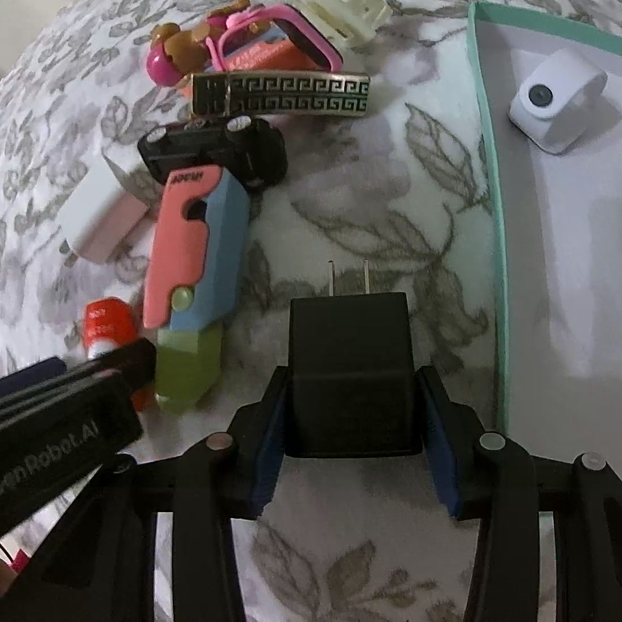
**If my eyes are on the black toy car at column 245, row 145 and I'm where the camera is, should I glance right or left to spot the black rectangular plug adapter at column 352, row 392?
A: right
B: left**
A

**Suppose the picture is drawn on a screen starting at its bottom row. Which shows up first, the gold-patterned rectangular bar at column 274, row 91 or the black rectangular plug adapter at column 352, row 392?
A: the gold-patterned rectangular bar
B: the black rectangular plug adapter**
B

**If this photo were mirrored left-to-right, would the black rectangular plug adapter at column 352, row 392 then appear to the left of the black toy car at column 245, row 145?
A: no
B: yes**
B

**Which of the gold-patterned rectangular bar at column 274, row 91 or the black rectangular plug adapter at column 352, row 392 leaves more empty space between itself and the bottom of the image?
A: the gold-patterned rectangular bar
B: the black rectangular plug adapter**
A

